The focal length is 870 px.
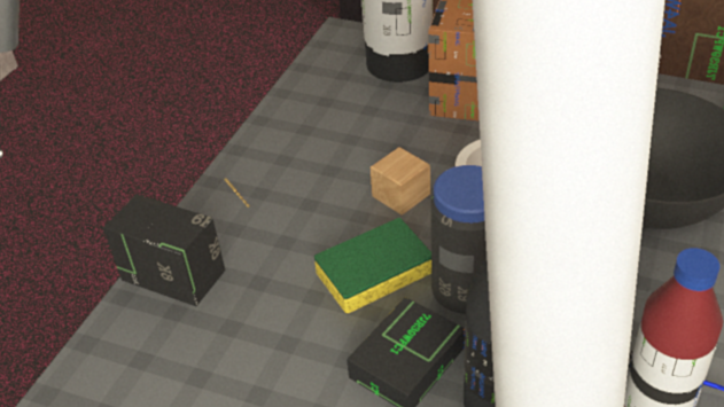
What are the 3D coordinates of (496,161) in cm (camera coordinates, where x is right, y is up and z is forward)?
(5.2, 1.7, 33.7)

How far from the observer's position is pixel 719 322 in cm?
63.4

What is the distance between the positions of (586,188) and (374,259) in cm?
53.8

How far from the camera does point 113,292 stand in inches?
34.62

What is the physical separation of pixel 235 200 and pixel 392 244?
0.20 metres

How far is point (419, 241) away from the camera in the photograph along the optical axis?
2.847 ft

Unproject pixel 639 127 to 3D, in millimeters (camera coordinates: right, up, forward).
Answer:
(103, 28, 316)

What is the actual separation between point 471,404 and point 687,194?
0.37 metres

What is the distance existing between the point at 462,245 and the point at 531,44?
0.48 meters

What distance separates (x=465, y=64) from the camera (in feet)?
3.27

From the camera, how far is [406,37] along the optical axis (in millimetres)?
1070

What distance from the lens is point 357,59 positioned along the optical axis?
3.806ft

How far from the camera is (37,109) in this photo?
2.66 meters

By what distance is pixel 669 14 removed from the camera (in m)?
1.35

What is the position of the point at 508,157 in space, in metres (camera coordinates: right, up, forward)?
(0.056, 0.017, 0.329)

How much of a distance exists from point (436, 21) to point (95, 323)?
1.600ft

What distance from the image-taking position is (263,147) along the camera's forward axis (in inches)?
40.70
